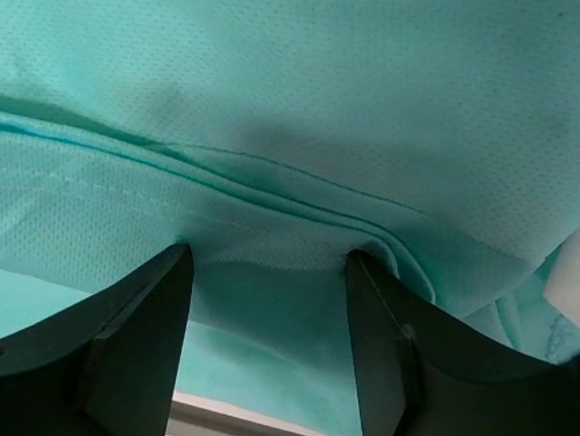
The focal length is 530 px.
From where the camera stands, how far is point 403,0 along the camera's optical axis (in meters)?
0.10

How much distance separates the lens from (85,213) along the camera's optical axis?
5.53 inches

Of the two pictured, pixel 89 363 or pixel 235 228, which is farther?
pixel 235 228

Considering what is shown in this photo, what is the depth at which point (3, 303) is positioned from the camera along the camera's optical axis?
210 millimetres

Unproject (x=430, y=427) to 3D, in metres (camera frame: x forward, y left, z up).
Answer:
(0.062, -0.016, -0.024)

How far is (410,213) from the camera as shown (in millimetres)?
133

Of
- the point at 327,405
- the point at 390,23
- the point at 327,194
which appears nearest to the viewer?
the point at 390,23

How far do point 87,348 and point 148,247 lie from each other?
7.0cm

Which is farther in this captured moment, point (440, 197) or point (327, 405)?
point (327, 405)

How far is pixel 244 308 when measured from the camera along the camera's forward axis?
0.16 m

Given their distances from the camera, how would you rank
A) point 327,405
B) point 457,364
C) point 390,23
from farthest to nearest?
1. point 327,405
2. point 390,23
3. point 457,364

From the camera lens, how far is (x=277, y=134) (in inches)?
4.87

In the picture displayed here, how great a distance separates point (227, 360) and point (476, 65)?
5.10 inches

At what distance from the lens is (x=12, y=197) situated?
0.14 m

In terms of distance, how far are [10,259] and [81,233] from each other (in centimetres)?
2.4

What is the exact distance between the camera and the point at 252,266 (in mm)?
148

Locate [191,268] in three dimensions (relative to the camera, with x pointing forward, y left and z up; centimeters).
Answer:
(14.9, 2.8, -1.4)

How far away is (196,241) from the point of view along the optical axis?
0.472 ft

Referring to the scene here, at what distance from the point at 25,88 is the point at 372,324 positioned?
3.85 inches

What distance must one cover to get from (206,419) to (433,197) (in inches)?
7.58

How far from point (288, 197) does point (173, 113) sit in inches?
1.37

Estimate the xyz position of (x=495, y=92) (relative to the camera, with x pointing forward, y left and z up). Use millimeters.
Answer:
(109, -43, 26)

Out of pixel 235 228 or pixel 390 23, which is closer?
pixel 390 23
